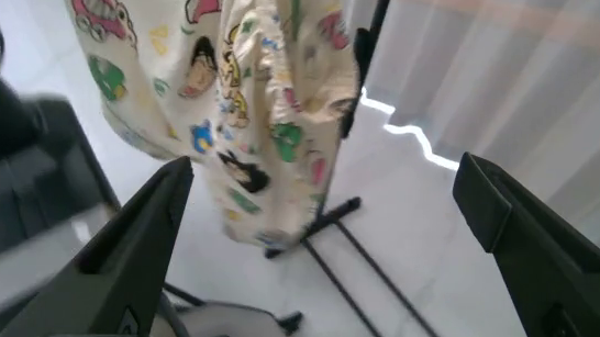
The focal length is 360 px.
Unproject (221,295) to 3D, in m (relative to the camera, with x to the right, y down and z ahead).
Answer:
(-0.241, 0.391, 1.089)

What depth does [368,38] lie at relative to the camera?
702 mm

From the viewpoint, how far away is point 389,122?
5.268 feet

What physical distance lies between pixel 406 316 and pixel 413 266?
177 mm

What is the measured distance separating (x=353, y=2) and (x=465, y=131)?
2.227 feet

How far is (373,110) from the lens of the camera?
5.398 ft

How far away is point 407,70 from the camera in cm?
144.9

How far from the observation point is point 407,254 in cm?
123.6

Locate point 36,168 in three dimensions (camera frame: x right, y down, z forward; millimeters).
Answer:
(-294, 0, 394)

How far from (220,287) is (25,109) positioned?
831 mm

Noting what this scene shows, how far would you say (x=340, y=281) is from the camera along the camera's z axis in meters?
1.16

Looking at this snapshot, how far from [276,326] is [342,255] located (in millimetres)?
450

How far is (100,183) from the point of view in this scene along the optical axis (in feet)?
1.29

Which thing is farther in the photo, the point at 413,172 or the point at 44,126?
the point at 413,172

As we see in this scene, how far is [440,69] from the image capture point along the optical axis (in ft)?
4.29

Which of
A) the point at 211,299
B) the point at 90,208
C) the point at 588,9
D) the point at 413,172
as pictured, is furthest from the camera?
the point at 413,172

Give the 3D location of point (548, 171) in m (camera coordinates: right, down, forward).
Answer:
(0.800, 0.010, 1.140)

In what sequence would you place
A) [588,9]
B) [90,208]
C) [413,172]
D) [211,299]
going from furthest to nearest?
[413,172]
[211,299]
[588,9]
[90,208]

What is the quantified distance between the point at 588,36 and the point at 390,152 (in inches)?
29.81

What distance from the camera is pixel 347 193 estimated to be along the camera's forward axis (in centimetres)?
136.8

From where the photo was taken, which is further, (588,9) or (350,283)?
(350,283)

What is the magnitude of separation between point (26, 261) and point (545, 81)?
1224 mm

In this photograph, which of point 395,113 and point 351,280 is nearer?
point 351,280
